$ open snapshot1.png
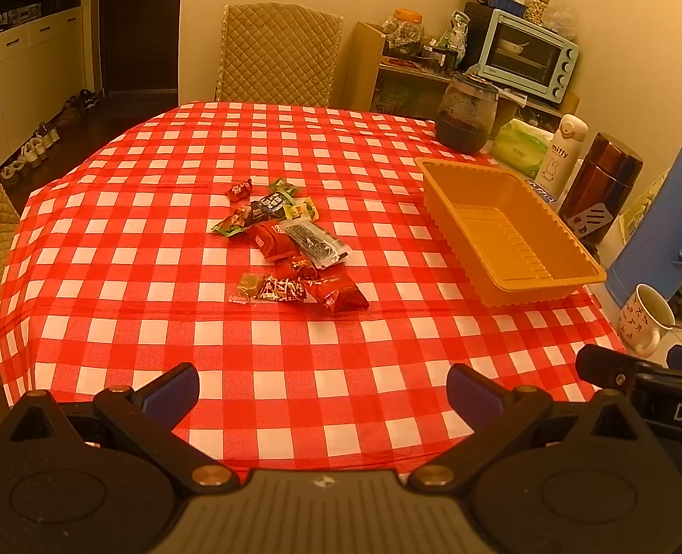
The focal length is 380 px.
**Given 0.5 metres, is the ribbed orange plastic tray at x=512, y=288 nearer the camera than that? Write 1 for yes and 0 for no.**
1

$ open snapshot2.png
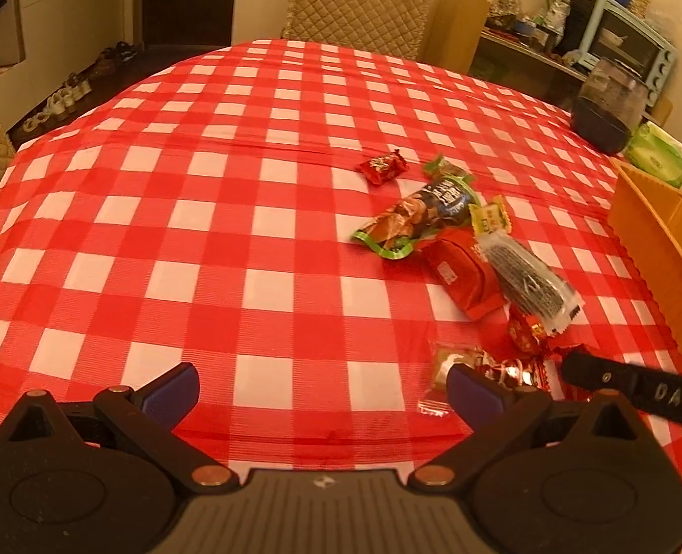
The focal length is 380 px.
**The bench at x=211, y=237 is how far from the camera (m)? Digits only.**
0.223

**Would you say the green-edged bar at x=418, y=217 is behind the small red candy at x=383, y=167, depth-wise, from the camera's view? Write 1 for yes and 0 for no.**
0

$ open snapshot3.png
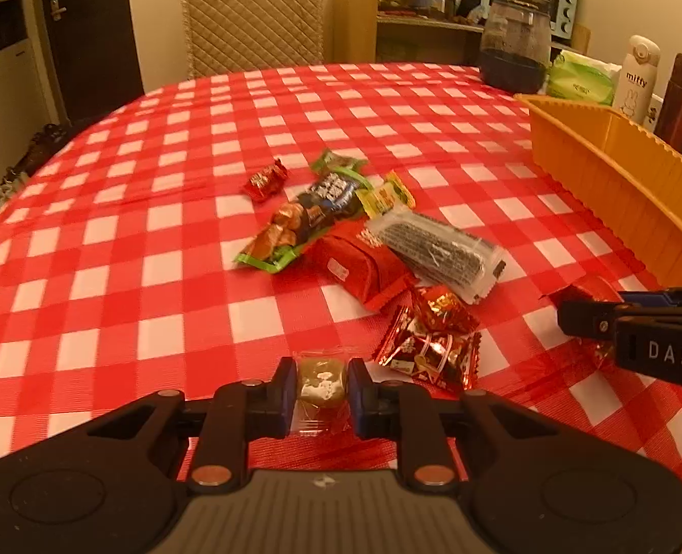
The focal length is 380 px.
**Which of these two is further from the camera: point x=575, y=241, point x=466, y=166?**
point x=466, y=166

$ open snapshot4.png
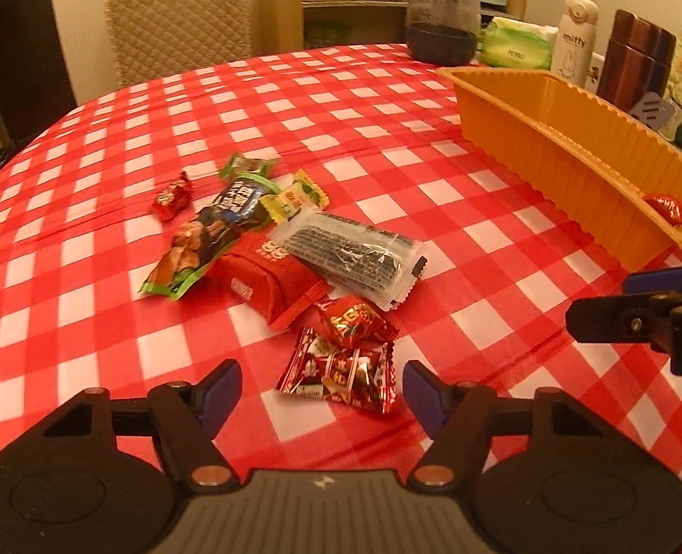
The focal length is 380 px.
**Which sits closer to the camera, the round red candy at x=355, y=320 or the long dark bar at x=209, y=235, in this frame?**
round red candy

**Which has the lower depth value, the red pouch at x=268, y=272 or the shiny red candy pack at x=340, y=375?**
shiny red candy pack

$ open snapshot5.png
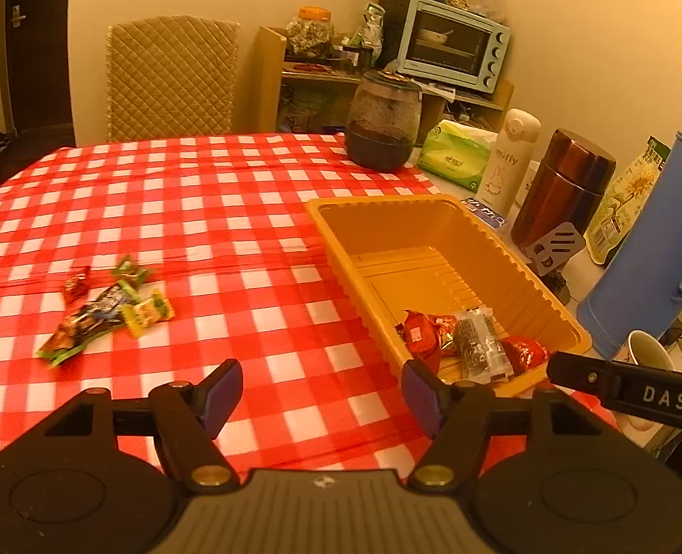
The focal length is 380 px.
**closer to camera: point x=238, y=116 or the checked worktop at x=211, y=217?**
checked worktop at x=211, y=217

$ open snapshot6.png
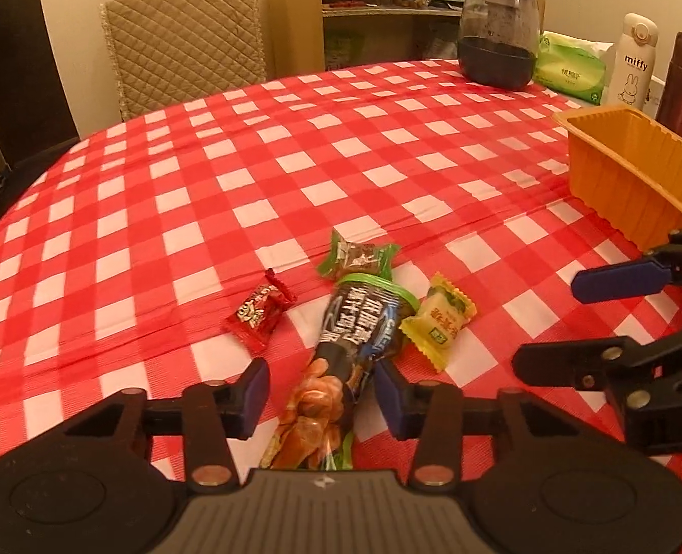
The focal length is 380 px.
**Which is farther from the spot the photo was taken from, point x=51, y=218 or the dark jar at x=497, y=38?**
dark jar at x=497, y=38

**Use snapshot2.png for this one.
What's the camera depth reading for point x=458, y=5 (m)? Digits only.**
0.933

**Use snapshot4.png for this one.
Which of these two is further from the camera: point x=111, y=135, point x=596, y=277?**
point x=111, y=135

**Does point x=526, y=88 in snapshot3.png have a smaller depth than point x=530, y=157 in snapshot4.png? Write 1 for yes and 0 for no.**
0

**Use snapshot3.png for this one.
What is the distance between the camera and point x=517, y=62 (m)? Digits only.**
0.500

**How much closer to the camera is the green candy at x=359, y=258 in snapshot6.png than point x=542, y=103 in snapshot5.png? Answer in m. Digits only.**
0.894

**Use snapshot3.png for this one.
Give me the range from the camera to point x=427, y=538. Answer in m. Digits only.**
0.046

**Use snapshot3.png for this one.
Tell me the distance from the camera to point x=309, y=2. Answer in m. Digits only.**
0.929

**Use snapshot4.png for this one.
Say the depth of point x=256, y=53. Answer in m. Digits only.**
1.179

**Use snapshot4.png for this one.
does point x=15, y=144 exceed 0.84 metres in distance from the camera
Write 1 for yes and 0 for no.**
1

